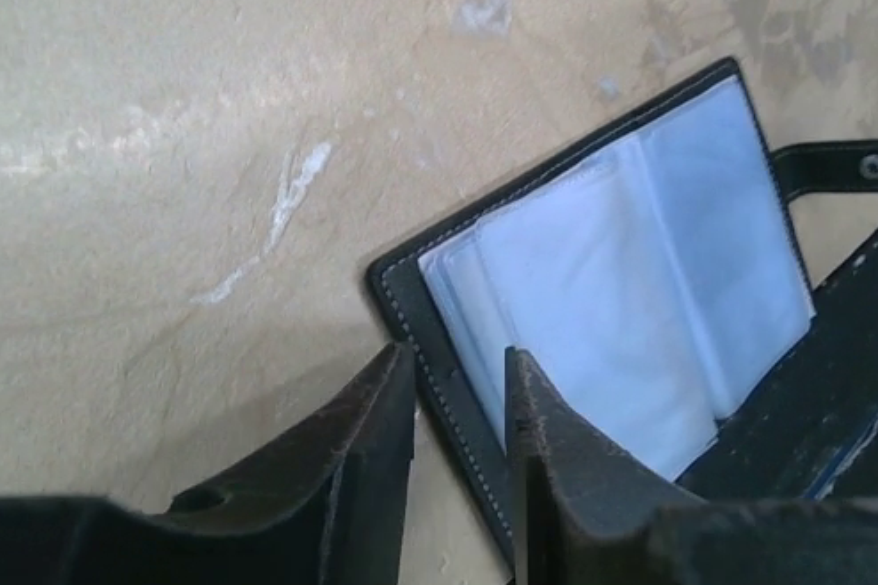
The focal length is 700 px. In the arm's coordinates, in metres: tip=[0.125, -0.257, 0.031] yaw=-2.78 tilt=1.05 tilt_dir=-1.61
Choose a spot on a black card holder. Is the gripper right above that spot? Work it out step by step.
Black card holder: pixel (825, 166)
Spot straight below the gripper: (416, 356)
Error right in the picture ≈ 0.159 m
Error up in the picture ≈ 0.062 m
Picture right, in the arm's axes = (cos(yaw), sin(yaw)) = (cos(-2.78), sin(-2.78)) = (-0.935, -0.354)
Picture up, in the arm's axes = (-sin(yaw), cos(yaw)) = (0.354, -0.935)
Move = error right * picture right + error up * picture up = 0.159 * (-0.935, -0.354) + 0.062 * (0.354, -0.935) = (-0.127, -0.114) m
Goal = tip + move = (0.125, -0.257) + (-0.127, -0.114) = (-0.002, -0.371) m
Distance to move = sqrt((-0.127)^2 + (-0.114)^2) = 0.171 m
Lined up (within 0.02 m)? 0.171 >= 0.02, so no
